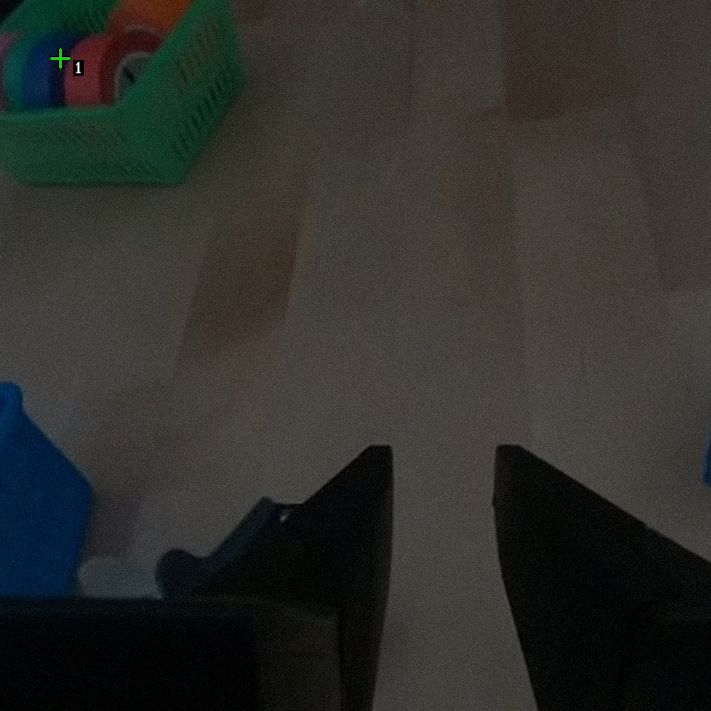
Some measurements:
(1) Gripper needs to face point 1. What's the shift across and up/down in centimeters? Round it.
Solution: 17 cm left, 9 cm up
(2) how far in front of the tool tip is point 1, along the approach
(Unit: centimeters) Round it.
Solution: 24 cm
